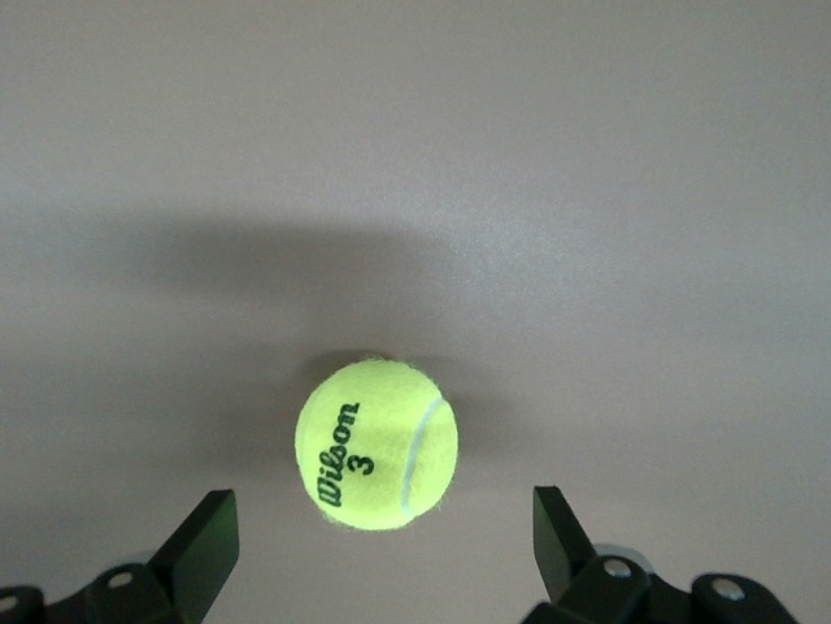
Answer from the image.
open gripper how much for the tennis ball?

Somewhere near 2.6 inches.

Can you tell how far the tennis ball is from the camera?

Roughly 7.4 inches from the viewpoint.

